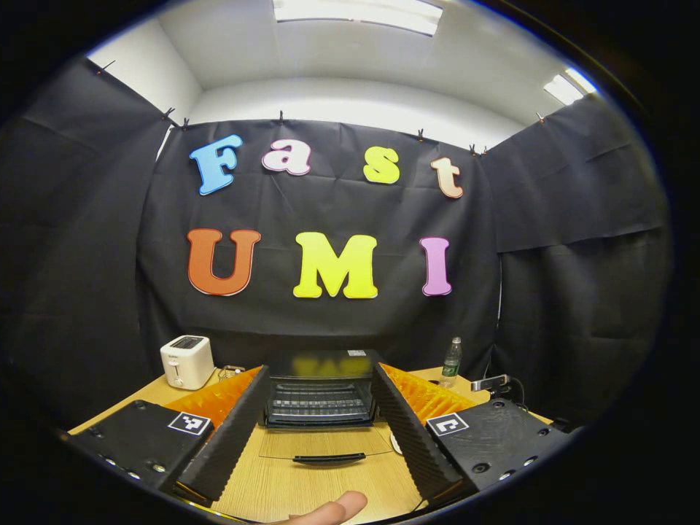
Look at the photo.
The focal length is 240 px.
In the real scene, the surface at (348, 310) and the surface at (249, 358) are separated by 17.0 inches, point to point.
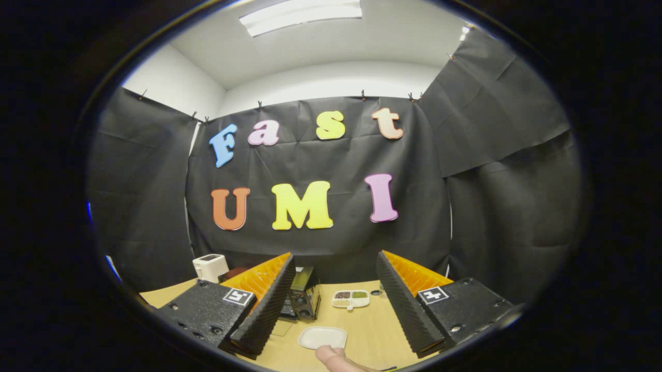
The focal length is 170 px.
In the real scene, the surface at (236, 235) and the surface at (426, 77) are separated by 100.3 inches, point to point.
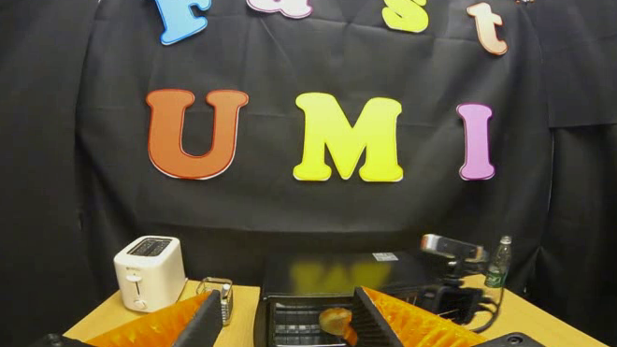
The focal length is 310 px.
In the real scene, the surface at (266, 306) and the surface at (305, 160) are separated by 19.8 inches, point to point.
